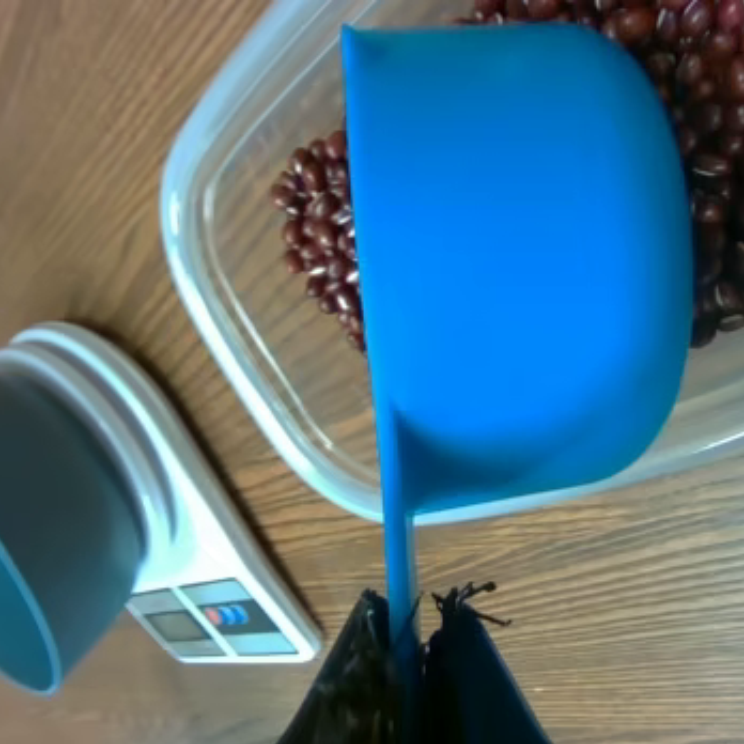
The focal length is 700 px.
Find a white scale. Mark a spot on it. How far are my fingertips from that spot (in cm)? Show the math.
Where the fingertips would meet: pixel (432, 636), depth ≈ 9.5 cm
White scale: pixel (214, 606), depth ≈ 38.0 cm
Ahead = object depth − fingertip depth = 38.0 − 9.5 = 28.5 cm
Right of the fingertips ≈ -12.0 cm
Down from the fingertips ≈ 8.9 cm
Straight-line distance = √(ahead² + right² + down²) = √(28.5² + (-12.0)² + 8.9²) = 32.2 cm
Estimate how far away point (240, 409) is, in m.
0.324
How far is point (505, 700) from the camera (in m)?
0.064
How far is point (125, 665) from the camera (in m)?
0.555
